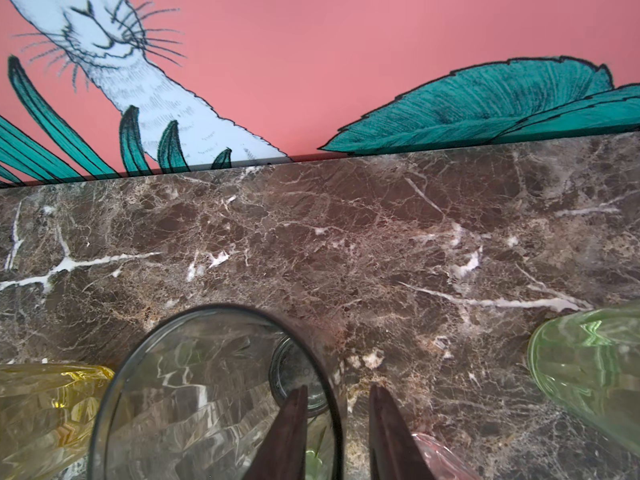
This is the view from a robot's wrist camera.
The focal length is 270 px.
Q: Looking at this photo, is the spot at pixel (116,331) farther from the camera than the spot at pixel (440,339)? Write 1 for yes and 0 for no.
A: 1
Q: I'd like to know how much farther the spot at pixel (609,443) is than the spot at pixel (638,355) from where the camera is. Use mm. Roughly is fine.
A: 64
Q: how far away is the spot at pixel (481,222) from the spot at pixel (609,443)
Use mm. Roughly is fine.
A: 164
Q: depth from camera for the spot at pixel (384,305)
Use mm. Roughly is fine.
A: 218
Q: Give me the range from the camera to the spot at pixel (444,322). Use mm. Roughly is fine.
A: 206
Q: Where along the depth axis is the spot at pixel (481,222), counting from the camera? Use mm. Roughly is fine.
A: 219
